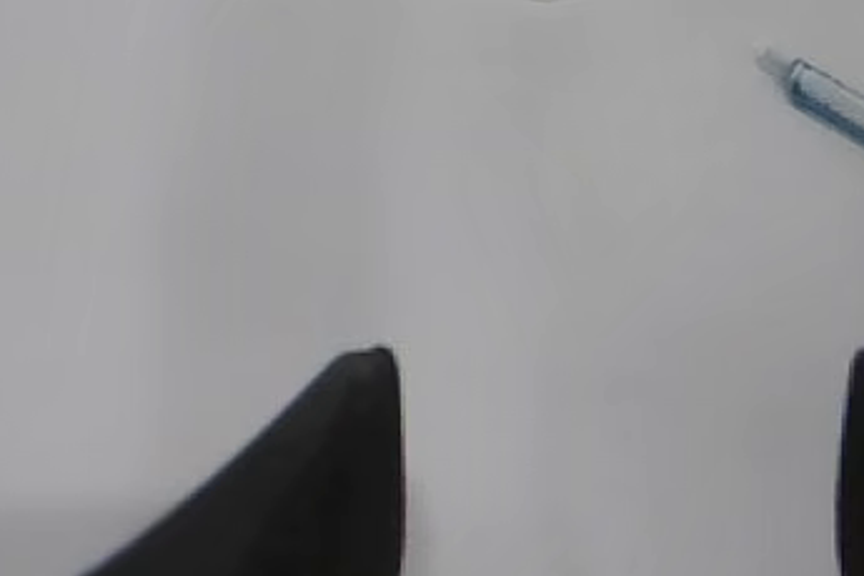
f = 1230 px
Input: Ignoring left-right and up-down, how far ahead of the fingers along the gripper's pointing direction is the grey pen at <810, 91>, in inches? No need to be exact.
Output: 12 inches.
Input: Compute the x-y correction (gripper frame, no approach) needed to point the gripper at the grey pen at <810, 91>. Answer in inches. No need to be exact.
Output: Right 3 inches; down 3 inches.
